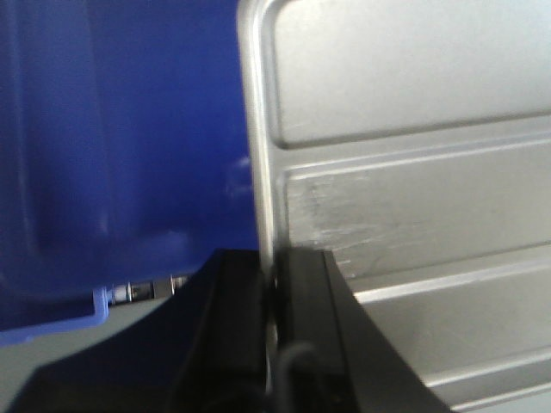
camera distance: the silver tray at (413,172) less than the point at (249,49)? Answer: no
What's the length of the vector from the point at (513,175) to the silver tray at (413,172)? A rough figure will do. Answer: 3 centimeters
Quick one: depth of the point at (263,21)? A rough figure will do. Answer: 11 centimeters
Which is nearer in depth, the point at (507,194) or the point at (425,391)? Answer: the point at (425,391)
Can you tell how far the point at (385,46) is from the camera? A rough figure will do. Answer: 12 centimeters
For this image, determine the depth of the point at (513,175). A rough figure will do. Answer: 14 centimeters
